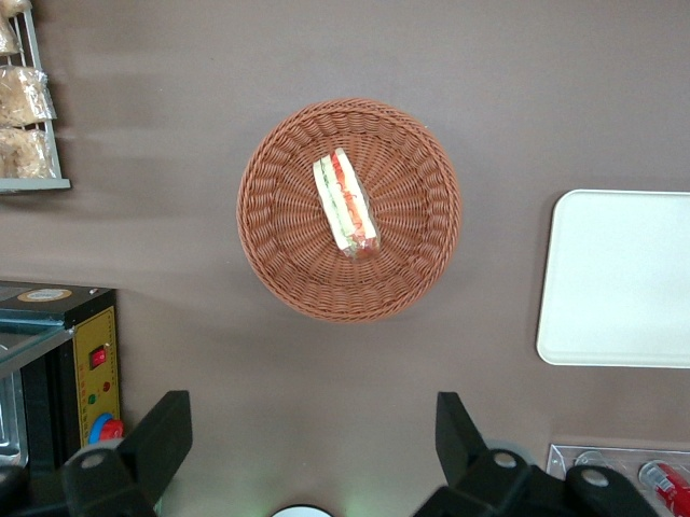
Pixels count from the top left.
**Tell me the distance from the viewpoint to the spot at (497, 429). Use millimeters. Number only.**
669

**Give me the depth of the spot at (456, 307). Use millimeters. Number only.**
627

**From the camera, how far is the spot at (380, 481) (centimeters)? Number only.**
69.1

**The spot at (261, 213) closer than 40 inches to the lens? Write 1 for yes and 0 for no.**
1

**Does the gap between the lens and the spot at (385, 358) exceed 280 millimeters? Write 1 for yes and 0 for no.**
1

